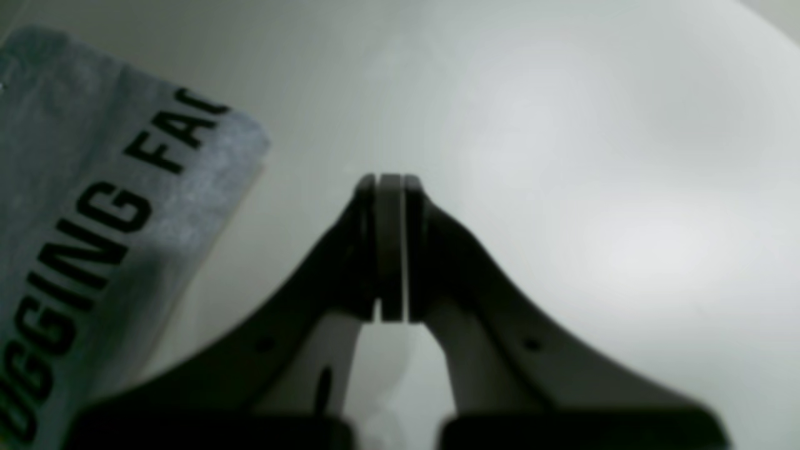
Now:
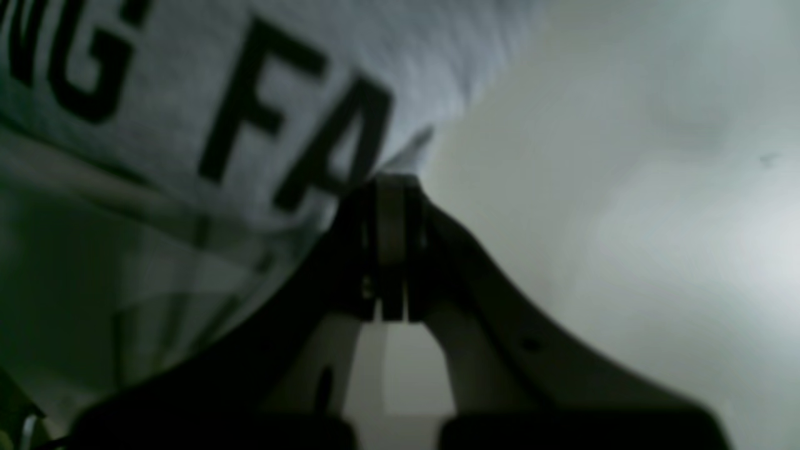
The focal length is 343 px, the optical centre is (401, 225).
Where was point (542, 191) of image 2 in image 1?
[278, 224]
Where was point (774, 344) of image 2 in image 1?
hidden
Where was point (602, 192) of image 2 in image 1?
[308, 218]
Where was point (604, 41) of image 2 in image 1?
[293, 152]
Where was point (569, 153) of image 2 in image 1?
[287, 203]
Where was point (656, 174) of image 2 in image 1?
[333, 204]
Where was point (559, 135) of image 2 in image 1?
[281, 196]
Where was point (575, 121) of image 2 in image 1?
[288, 188]
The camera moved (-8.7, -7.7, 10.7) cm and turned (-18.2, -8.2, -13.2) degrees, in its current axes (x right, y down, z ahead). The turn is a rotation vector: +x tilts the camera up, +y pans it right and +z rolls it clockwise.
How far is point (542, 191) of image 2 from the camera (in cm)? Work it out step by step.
Same point in image 1: (278, 224)
Lens distortion: small
With the camera's turn undone = (278, 224) rotated by (18.2, 8.2, 13.2) degrees = (341, 90)
Parallax in x = 341 - 542 = -201 px
Pixels from centre = 341 - 401 = -60 px
Depth = (focal length * move right - pixels from centre * move ahead) / parallax = (343 * (-8.7) - (-60) * 10.7) / (-201) = (-2984.1 - (-642)) / (-201) = -2342.1 / (-201) = 11.7 cm
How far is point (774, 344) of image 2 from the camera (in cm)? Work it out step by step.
Same point in image 1: hidden, so can't triangulate
Depth by eye ≈ 12.0 cm
